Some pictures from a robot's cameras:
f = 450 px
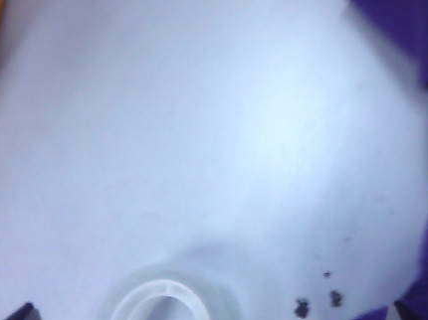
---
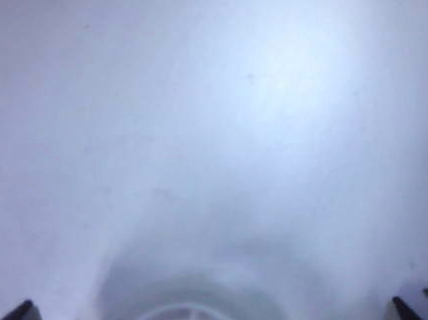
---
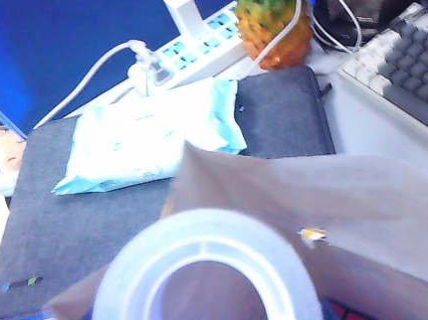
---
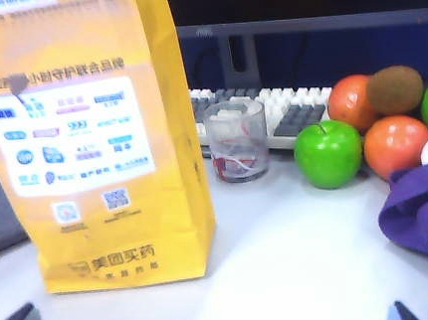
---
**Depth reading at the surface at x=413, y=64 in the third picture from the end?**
4.1 inches.

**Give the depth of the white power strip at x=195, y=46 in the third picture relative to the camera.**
27.2 inches.

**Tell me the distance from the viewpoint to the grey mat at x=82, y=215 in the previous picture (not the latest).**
22.2 inches.

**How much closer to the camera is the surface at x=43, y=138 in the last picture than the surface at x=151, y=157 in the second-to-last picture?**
6.6 inches.

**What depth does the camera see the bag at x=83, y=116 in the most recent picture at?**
14.0 inches.

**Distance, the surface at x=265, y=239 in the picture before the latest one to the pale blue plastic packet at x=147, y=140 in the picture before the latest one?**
18.4 inches.

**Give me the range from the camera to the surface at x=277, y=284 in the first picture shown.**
6.2 inches.

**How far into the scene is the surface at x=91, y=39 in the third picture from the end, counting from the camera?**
5.0 inches.

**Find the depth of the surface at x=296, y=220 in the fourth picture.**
19.2 inches.

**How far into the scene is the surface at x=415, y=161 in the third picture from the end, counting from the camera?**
4.0 inches.

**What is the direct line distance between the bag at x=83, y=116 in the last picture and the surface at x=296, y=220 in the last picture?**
9.9 inches.

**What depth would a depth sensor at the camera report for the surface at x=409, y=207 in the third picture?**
7.1 inches.

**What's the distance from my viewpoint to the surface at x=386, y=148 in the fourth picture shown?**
19.2 inches.

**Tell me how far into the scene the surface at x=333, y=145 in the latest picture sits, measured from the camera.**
19.8 inches.

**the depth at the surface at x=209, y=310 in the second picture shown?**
4.3 inches.

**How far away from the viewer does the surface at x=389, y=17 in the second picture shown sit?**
4.2 inches.

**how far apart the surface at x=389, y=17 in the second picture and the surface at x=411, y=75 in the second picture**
0.6 inches.

